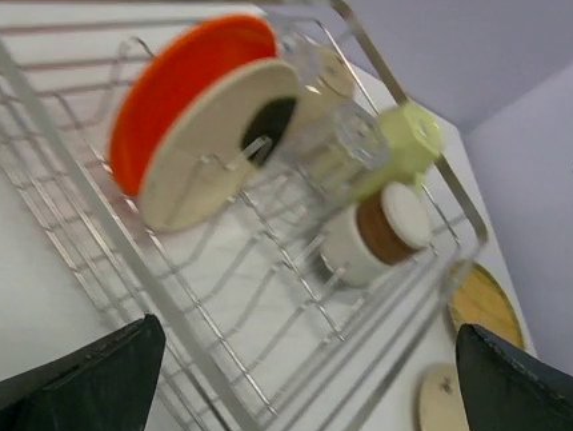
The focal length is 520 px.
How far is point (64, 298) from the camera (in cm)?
33.1
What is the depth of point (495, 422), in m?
0.12
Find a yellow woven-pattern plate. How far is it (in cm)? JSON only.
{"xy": [480, 300], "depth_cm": 73.0}
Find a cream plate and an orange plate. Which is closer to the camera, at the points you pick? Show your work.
Cream plate: pixel (201, 166), depth ≈ 36.2 cm
Orange plate: pixel (216, 47), depth ≈ 32.0 cm
Comparison: 32.0 < 36.2
Closer: orange plate
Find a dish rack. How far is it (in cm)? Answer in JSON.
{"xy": [284, 356], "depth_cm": 44.4}
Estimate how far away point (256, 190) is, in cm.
48.6
